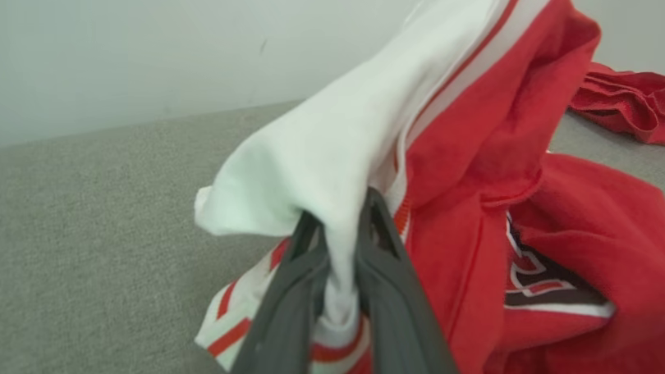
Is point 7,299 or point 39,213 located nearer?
point 7,299

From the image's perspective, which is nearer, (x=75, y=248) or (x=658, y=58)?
(x=75, y=248)

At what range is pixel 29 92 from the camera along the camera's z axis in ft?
1.23

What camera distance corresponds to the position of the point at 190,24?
415 millimetres

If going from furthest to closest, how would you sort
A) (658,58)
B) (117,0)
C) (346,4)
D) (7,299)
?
(658,58) > (346,4) > (117,0) > (7,299)

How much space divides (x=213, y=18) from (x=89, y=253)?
311 millimetres

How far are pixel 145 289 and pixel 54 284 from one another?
4.1cm

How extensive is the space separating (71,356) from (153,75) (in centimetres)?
33.9

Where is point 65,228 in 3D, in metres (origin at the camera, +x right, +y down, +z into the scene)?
(-0.143, 0.022, 0.213)

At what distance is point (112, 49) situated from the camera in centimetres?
38.9

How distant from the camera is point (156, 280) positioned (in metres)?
0.19

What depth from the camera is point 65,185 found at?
0.25 meters

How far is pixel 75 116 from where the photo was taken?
0.41 meters

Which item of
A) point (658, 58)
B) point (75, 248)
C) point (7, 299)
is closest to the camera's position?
point (7, 299)

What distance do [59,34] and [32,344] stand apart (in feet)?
1.04

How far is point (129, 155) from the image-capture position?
0.932 feet

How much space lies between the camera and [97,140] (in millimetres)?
297

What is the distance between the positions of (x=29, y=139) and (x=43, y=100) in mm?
44

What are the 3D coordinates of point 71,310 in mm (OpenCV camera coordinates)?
(-113, 54, 174)

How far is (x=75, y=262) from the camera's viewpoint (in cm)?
19.5

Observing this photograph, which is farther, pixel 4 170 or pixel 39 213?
pixel 4 170

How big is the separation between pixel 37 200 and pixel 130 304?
0.11 m

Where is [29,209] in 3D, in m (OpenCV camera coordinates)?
(-0.170, 0.013, 0.223)
